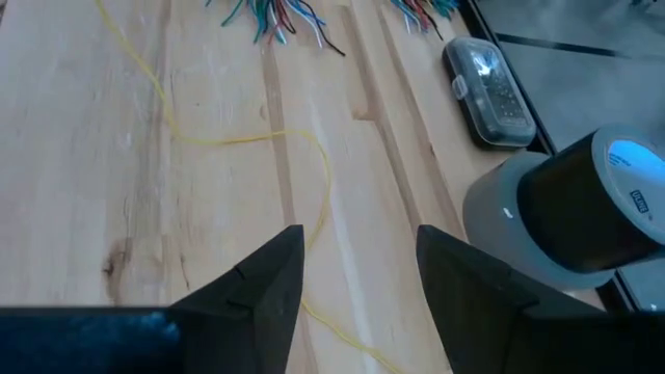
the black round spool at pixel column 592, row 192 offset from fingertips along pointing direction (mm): 127
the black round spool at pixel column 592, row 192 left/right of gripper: right
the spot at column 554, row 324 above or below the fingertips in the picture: below
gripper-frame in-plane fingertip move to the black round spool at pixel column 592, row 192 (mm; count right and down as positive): (176, 34)
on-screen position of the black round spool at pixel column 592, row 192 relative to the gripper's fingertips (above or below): above
